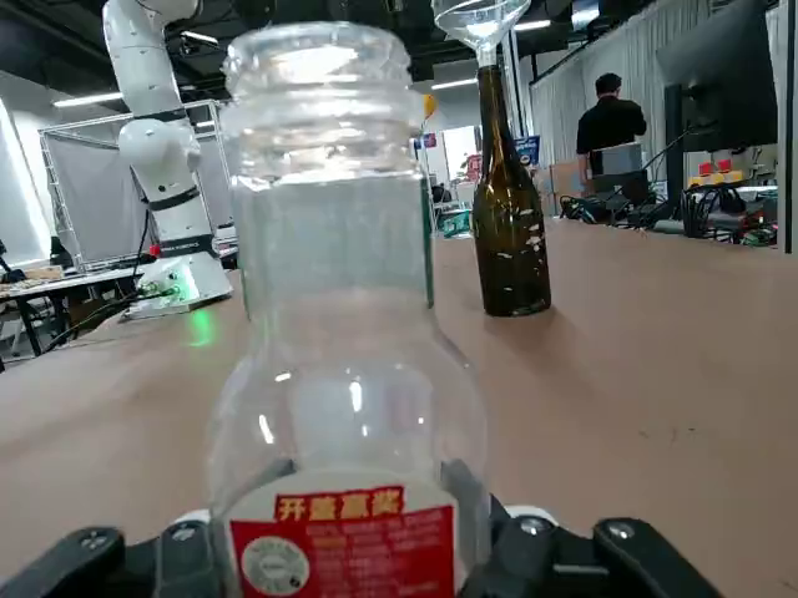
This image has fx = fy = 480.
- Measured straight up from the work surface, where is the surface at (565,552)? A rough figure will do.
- 3 in
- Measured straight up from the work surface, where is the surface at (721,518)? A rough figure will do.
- 0 in
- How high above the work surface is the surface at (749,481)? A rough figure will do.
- 0 in
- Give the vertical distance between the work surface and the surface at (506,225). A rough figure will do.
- 4 in
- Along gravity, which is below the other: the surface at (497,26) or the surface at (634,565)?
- The surface at (634,565)
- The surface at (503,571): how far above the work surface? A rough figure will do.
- 4 in
